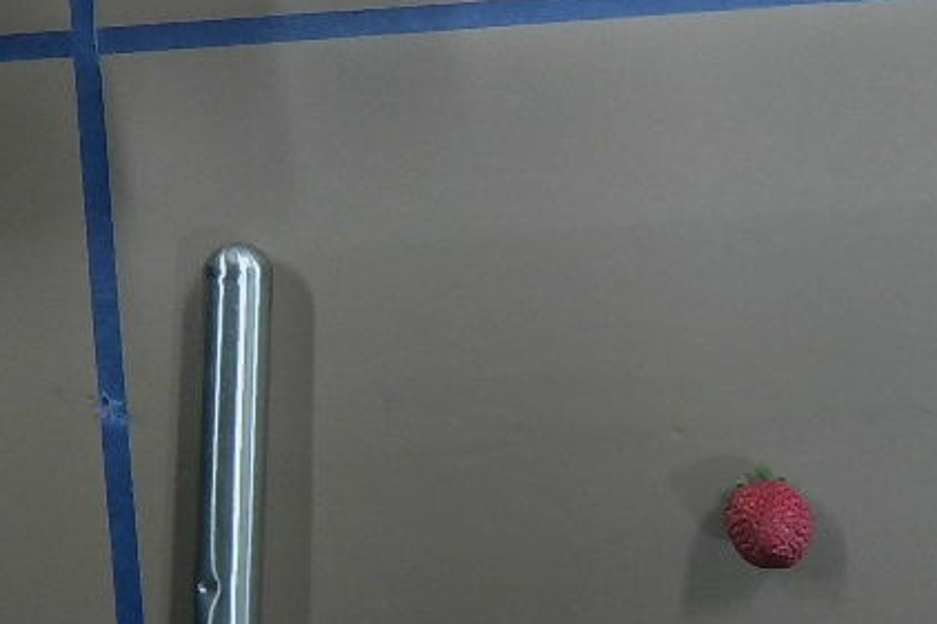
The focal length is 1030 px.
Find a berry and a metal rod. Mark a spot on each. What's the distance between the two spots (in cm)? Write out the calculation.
Berry: pixel (767, 511), depth ≈ 35.7 cm
Metal rod: pixel (238, 272), depth ≈ 35.9 cm
Difference across the image ≈ 20.1 cm
Depth difference = 35.9 - 35.7 = 0.2 cm
Total distance = √(difference across the image² + depth difference²) = √(20.1² + 0.2²) = 20.1 cm
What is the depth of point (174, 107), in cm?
37.6
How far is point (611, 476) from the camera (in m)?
0.378
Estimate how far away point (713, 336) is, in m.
0.379
